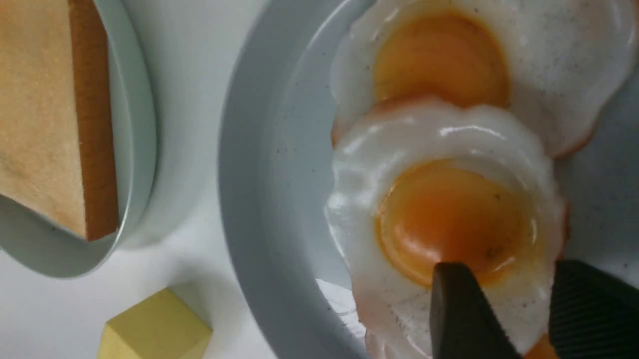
> Tell me if pixel (267,76) is farther away than pixel (302,284).
A. No
B. Yes
A. No
> distance camera pixel (169,44)
A. 3.9 cm
B. 8.6 cm
C. 19.0 cm
C. 19.0 cm
> Compute the depth difference, pixel (246,314) minus pixel (354,179).
A. 14.0 cm
B. 7.2 cm
B. 7.2 cm
> From this vantage point, how far off is pixel (394,193)?
A. 9.5 cm
B. 18.9 cm
C. 13.4 cm
D. 26.7 cm
C. 13.4 cm
> Measure the straight-line distance from pixel (246,314) to pixel (163,26).
A. 13.2 cm
B. 24.6 cm
A. 13.2 cm
> Guess how far pixel (163,26) is from the lens.
A. 18.8 cm
B. 40.9 cm
A. 18.8 cm
> Distance of pixel (354,179) relative to pixel (267,76)?
A. 9.9 cm
B. 20.4 cm
C. 2.3 cm
D. 4.8 cm
D. 4.8 cm
